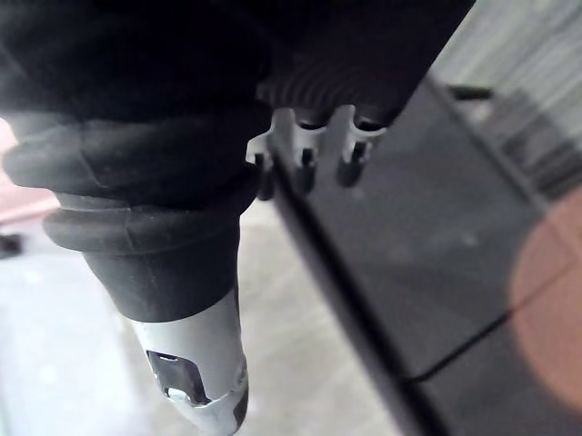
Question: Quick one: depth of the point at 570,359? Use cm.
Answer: 25.1 centimeters

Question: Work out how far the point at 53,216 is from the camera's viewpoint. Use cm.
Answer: 6.4 centimeters

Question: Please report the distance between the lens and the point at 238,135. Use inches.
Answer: 2.1 inches

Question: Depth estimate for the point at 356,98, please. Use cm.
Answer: 7.6 centimeters

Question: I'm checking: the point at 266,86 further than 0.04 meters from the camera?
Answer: yes

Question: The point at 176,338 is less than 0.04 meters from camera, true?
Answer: no

